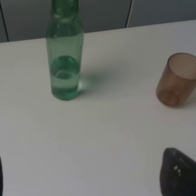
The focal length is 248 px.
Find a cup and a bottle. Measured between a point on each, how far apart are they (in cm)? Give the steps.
Cup: pixel (178, 79), depth ~ 45.4 cm
Bottle: pixel (64, 57), depth ~ 43.2 cm
Offset in the image plane ~ 20.9 cm
Depth offset = 45.4 - 43.2 = 2.2 cm
Distance = sqrt(offset in the image plane**2 + depth offset**2) = sqrt(20.9**2 + 2.2**2) = 21.0 cm
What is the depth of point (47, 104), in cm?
51.6
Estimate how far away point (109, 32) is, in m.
0.66
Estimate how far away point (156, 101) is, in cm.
52.9
